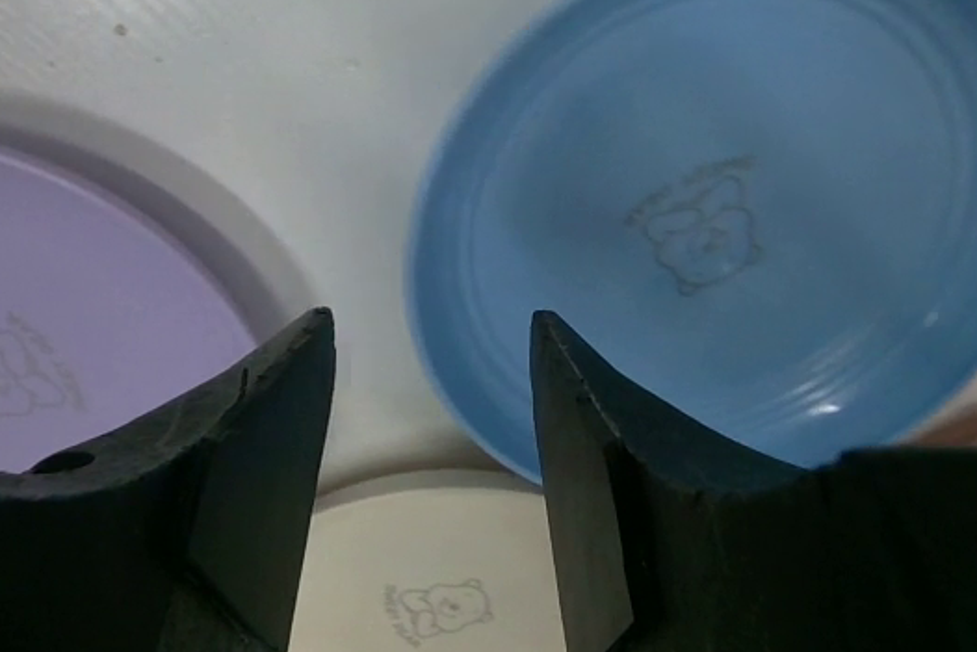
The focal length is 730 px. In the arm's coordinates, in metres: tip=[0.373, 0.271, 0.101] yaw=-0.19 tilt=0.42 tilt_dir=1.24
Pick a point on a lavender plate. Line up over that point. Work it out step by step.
Lavender plate: at (13, 340)
Spot straight below the gripper: (423, 179)
Gap right in the image: about -0.138 m
Gap up in the image: about -0.056 m
Image right, in the arm's axes = (cos(yaw), sin(yaw)) = (cos(-0.19), sin(-0.19)) = (0.982, -0.189)
Image up, in the arm's axes = (-sin(yaw), cos(yaw)) = (0.189, 0.982)
Move = gap right * image right + gap up * image up = -0.138 * (0.982, -0.189) + (-0.056) * (0.189, 0.982) = (-0.146, -0.029) m
New position = tip + move = (0.373, 0.271) + (-0.146, -0.029) = (0.227, 0.242) m
Length of the move = sqrt((-0.146)^2 + (-0.029)^2) = 0.149 m
Lined up to begin with (within 0.02 m)? 0.149 >= 0.02, so no
